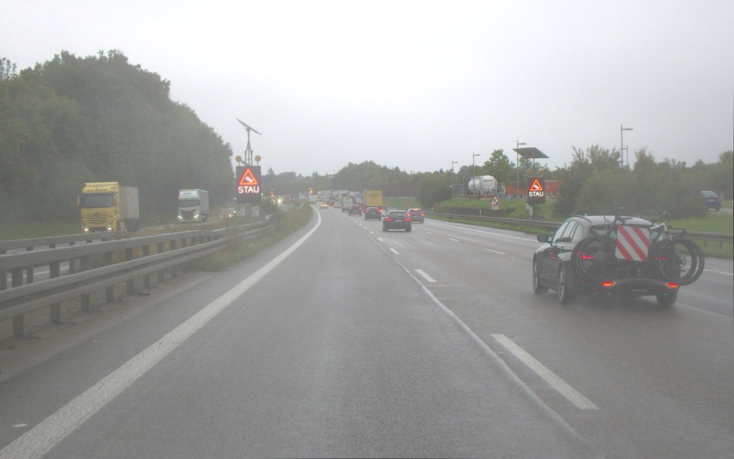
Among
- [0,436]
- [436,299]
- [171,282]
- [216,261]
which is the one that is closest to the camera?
[0,436]

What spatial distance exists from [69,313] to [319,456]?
382 inches

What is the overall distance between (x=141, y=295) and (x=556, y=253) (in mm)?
7727

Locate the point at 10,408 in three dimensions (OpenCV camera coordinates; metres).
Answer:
(-2.74, 1.41, 10.13)

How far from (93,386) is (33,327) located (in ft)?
13.9

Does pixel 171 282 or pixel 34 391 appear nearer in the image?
pixel 34 391

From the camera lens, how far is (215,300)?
22.1m

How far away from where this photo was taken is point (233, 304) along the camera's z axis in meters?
21.0

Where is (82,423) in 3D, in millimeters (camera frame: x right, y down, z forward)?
(-2025, 1414, 9388)

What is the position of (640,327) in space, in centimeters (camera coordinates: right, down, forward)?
(380, 141, 1806)

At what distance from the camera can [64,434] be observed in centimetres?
892

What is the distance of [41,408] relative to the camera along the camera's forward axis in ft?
33.2

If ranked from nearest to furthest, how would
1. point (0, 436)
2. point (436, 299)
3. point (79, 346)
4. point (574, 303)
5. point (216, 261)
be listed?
point (0, 436) → point (79, 346) → point (574, 303) → point (436, 299) → point (216, 261)

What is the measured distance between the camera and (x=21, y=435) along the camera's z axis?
28.9 ft

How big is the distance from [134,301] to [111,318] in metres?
3.38

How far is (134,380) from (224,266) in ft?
67.5

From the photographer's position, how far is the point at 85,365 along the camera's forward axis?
12.8 meters

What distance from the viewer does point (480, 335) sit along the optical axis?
1620 centimetres

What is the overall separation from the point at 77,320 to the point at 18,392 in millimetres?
7283

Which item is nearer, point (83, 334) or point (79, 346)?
point (79, 346)

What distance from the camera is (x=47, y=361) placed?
43.0 ft

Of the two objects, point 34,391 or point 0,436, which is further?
point 34,391

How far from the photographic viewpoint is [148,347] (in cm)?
1446
